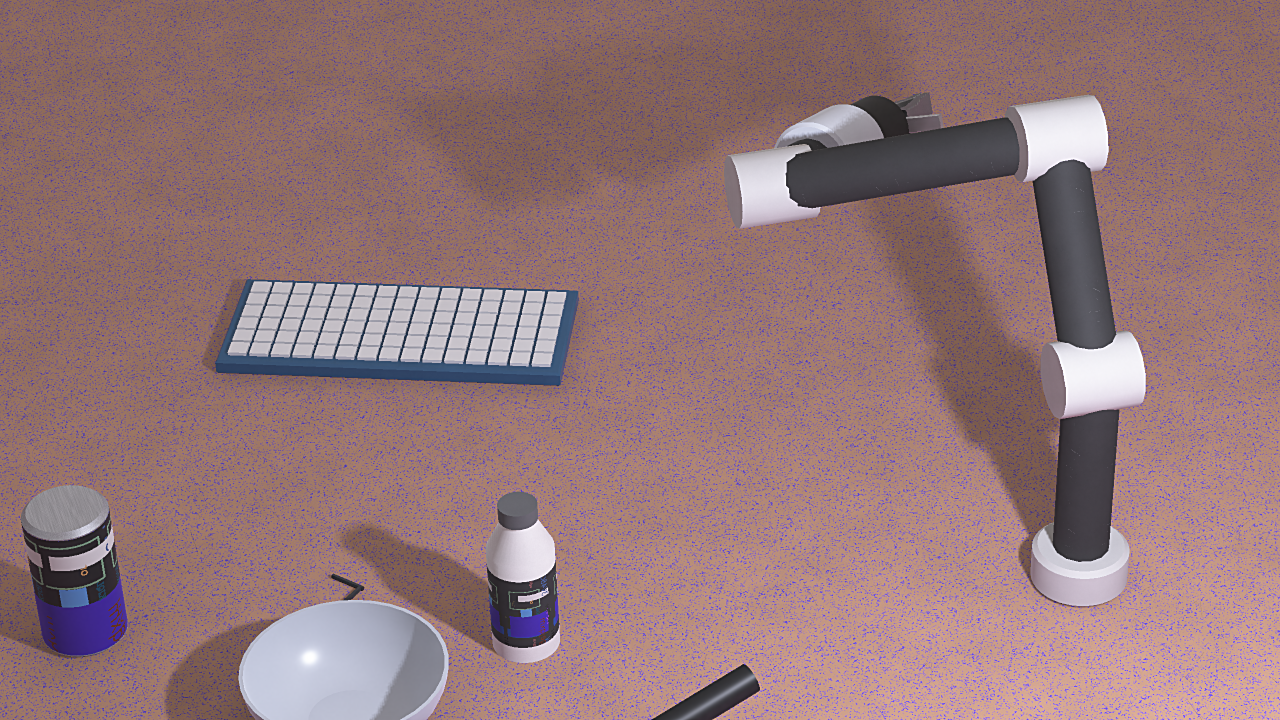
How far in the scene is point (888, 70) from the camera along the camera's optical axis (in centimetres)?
305.4

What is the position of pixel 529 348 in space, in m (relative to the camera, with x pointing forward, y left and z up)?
(2.646, 0.095, 0.010)

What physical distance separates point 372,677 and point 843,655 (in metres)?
0.358

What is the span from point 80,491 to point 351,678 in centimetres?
25.0

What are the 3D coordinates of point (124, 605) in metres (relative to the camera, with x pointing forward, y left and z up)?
(2.366, 0.398, -0.190)

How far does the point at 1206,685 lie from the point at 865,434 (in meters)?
0.400

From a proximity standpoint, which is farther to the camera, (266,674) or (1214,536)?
(1214,536)

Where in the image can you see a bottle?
(522, 582)

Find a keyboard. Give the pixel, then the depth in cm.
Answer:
(400, 332), 267.2 cm

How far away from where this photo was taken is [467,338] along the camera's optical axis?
266.2 cm

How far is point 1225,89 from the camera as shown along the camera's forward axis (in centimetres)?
300.4

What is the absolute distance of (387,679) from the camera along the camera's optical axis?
2311 millimetres

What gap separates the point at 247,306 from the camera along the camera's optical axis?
2.712 m

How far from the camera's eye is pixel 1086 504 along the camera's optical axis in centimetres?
232.6

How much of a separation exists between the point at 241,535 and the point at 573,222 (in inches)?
20.67

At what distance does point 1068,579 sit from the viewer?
2.351 metres

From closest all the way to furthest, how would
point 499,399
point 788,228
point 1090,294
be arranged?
point 1090,294, point 499,399, point 788,228

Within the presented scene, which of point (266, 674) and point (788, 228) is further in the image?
point (788, 228)

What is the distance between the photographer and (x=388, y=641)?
231.8cm
